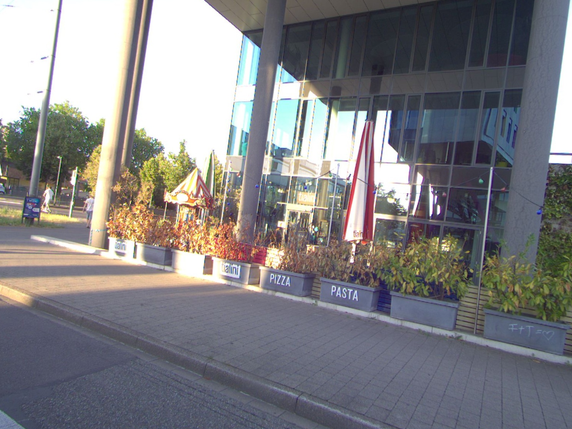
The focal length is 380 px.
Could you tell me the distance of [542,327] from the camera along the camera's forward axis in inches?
206

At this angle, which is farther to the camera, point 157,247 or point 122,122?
point 122,122

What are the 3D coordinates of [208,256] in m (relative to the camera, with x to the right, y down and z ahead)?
(-1.69, 0.90, 8.30)

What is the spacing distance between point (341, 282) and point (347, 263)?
1.50 ft

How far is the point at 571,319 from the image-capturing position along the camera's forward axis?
5.49 m

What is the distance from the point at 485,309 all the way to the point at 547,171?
3233mm

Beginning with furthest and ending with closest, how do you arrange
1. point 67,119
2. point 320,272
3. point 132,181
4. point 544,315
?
point 67,119 → point 132,181 → point 320,272 → point 544,315

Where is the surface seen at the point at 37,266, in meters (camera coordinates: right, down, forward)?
(-5.00, 0.99, 7.60)

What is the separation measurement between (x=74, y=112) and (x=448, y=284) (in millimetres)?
77881

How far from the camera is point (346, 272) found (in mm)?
7161

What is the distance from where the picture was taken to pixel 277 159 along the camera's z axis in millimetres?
17921

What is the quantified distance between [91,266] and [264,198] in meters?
10.6

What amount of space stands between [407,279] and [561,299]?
2089mm

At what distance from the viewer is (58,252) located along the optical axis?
983cm

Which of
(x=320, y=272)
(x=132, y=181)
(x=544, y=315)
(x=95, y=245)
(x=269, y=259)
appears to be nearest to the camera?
(x=544, y=315)

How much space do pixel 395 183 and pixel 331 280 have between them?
9025mm

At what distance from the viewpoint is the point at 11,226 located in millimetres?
15713

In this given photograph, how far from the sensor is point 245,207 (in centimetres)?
1188

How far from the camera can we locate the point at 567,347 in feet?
17.6

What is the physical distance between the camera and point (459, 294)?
6.05m

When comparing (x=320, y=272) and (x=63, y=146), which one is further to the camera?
(x=63, y=146)

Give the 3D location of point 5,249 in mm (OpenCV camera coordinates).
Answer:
(-6853, 814, 9267)

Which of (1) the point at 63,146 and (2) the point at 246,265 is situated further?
(1) the point at 63,146
